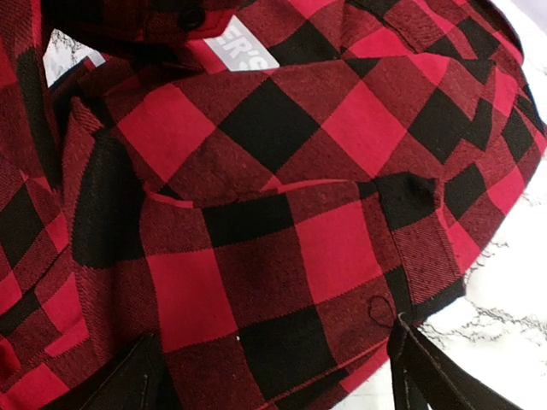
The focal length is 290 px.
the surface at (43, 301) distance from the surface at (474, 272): 254 millimetres
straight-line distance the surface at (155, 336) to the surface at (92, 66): 171 millimetres
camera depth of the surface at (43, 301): 121 millimetres
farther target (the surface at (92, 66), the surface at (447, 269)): the surface at (92, 66)
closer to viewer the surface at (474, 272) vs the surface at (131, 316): the surface at (131, 316)
